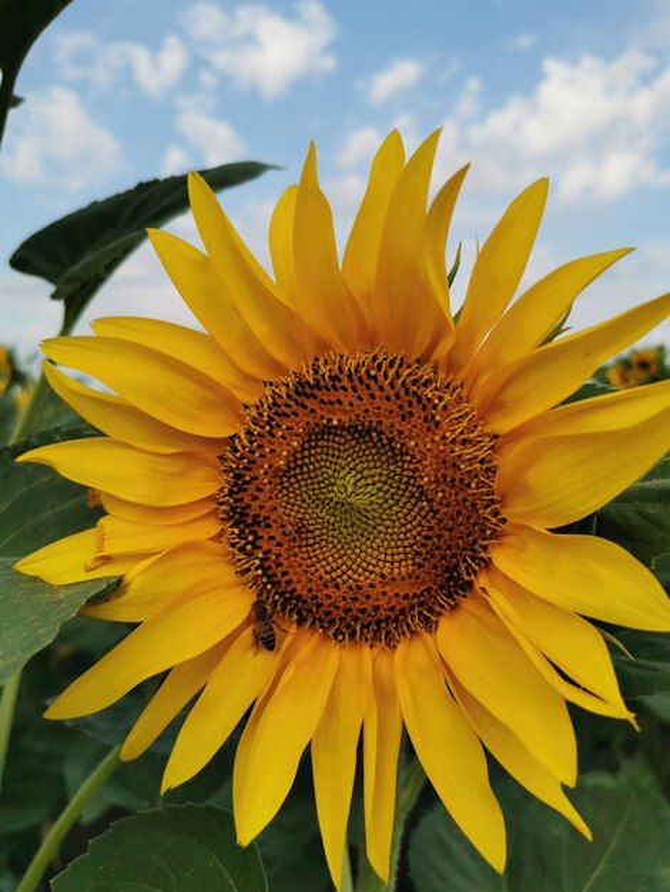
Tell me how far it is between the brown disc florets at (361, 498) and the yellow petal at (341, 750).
About 7.1 cm

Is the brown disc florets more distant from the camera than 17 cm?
Yes

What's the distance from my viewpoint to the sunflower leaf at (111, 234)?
About 46.1 cm

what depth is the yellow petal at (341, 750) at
About 38.1 cm

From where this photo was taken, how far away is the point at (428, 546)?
About 39.2 cm

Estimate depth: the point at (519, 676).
About 36.3 cm

